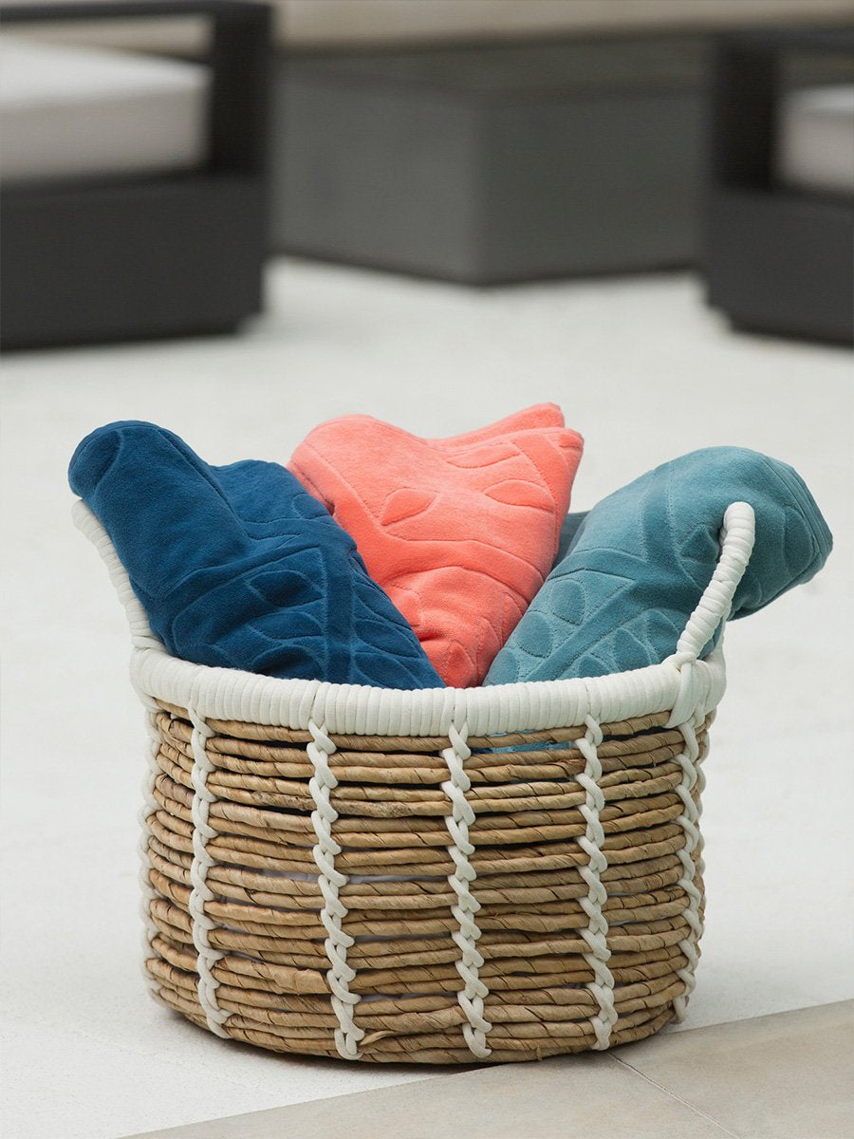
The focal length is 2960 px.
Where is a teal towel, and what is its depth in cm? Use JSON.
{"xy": [662, 566], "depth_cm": 220.7}
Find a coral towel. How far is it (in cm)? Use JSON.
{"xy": [449, 522], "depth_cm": 229.5}
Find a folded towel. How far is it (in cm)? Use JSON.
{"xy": [243, 563], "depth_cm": 215.9}
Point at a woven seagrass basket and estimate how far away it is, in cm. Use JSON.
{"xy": [426, 849], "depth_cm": 208.8}
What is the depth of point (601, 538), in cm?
224.8
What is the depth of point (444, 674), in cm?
222.5
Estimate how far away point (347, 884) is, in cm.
209.9
